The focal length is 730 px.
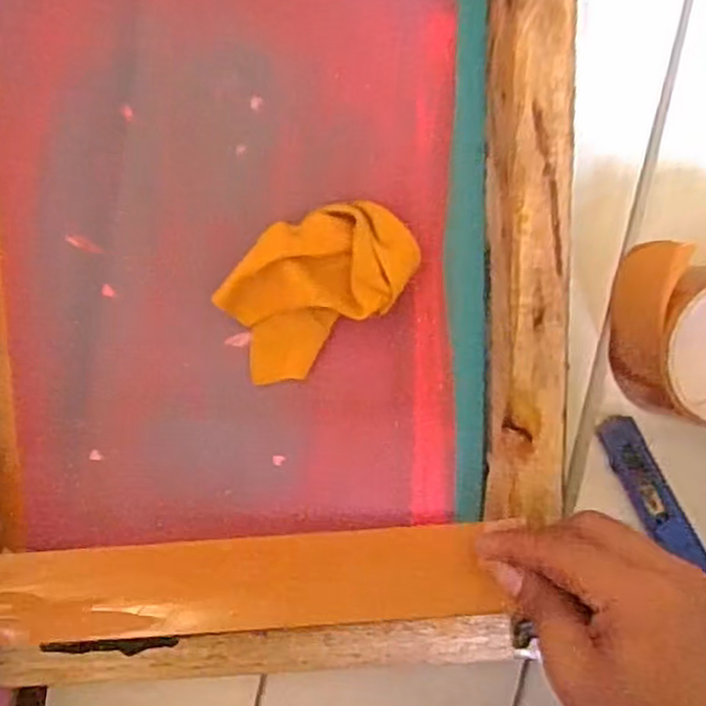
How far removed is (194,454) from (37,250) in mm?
149

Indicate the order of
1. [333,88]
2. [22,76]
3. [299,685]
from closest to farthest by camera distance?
[22,76]
[333,88]
[299,685]

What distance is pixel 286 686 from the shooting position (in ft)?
1.513

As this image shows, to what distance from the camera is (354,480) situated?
444mm

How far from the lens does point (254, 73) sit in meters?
0.409

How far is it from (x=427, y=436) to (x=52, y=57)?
0.980 feet

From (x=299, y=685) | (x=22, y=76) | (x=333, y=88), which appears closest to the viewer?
(x=22, y=76)

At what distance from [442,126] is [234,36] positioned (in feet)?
0.408

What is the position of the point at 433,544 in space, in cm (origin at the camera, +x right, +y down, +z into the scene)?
(3.9, 10.8, 41.7)

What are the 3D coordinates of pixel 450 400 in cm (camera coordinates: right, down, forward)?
(5.1, 3.0, 45.2)

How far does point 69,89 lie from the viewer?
0.383m

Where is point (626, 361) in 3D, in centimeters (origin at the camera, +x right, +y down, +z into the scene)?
(14.9, 0.8, 46.8)

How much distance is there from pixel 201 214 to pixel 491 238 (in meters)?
0.161

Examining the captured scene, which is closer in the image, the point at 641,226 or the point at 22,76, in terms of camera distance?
the point at 22,76

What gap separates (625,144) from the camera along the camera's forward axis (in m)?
0.460

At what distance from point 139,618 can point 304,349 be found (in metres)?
0.182

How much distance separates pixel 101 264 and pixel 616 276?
294mm

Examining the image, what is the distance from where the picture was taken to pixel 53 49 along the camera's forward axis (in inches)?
14.78

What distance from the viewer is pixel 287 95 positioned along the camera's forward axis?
16.39 inches

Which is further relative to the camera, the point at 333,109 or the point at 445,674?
the point at 445,674

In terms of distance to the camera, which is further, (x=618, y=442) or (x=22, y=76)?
(x=618, y=442)

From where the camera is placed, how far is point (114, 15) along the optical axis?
1.250 ft

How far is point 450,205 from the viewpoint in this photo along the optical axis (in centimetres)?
44.4
